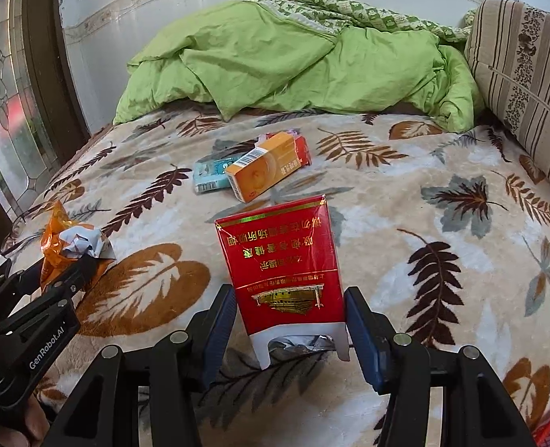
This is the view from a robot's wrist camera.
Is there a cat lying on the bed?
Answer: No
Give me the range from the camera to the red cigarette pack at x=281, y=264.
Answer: Approximately 10.9 cm
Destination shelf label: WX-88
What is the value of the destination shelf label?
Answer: WX-88
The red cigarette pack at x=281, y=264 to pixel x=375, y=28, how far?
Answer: Approximately 80.7 cm
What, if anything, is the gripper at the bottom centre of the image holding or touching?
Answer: A red and white pack
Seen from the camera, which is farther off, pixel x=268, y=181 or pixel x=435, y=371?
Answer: Pixel x=268, y=181
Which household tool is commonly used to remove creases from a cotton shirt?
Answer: A clothes iron
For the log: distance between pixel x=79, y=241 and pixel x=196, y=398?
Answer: Approximately 14.3 cm
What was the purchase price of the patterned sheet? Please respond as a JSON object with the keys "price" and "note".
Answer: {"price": null, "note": "The price cannot be determined from the photo."}
